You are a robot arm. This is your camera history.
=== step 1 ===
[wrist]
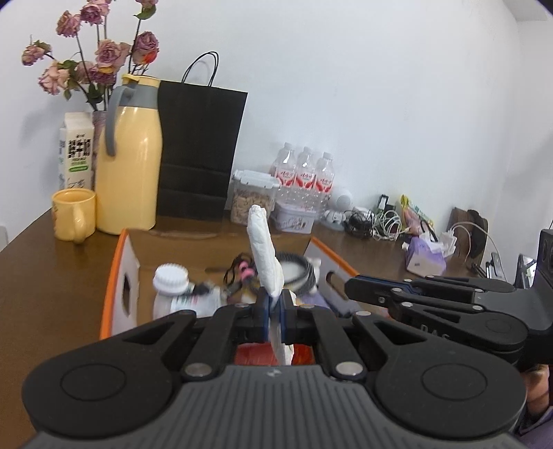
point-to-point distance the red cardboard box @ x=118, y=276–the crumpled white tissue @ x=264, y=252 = 7.8 inches
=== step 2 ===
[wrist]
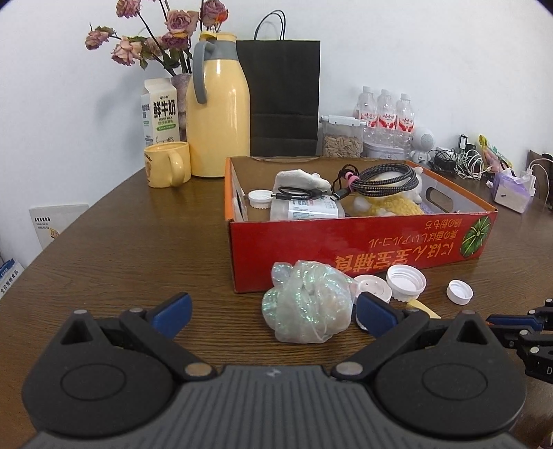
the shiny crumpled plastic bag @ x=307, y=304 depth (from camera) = 6.1 inches
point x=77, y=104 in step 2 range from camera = 24.5 inches
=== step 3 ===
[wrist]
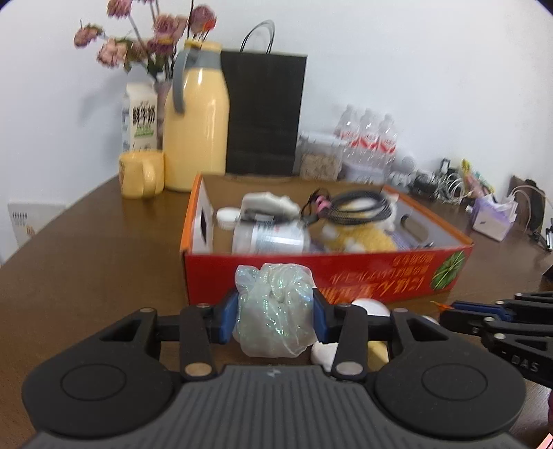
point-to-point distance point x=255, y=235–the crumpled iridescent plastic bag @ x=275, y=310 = 5.7 inches
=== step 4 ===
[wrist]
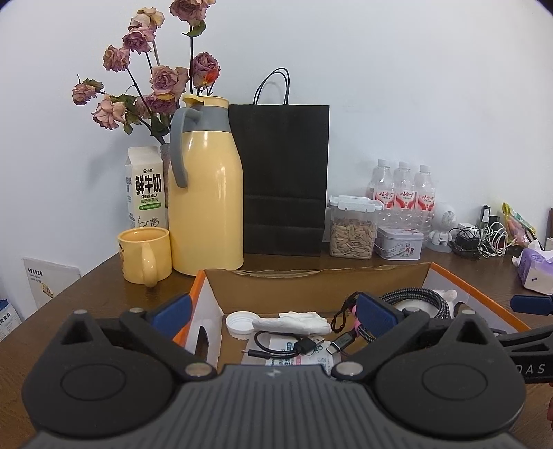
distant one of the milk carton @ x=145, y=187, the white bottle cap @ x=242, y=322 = The milk carton
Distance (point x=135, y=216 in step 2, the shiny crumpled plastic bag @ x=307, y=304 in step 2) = 12.7 inches
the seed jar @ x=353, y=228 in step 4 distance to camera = 20.9 inches
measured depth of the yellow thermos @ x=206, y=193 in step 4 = 15.9 inches
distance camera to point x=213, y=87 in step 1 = 20.6 inches
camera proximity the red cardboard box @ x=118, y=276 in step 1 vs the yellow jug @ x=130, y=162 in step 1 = The red cardboard box
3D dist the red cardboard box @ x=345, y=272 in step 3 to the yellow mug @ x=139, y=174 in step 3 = 15.5 inches
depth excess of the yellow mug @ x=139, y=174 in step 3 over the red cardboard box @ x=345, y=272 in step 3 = 8.1 inches
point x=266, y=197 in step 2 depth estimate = 14.9 inches
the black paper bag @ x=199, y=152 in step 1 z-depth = 22.5 inches
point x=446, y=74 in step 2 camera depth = 23.8 inches
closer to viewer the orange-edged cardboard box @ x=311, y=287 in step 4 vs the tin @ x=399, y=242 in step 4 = The orange-edged cardboard box
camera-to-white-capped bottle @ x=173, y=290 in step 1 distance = 10.2 inches
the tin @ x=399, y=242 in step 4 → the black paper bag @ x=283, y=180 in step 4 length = 11.6 inches
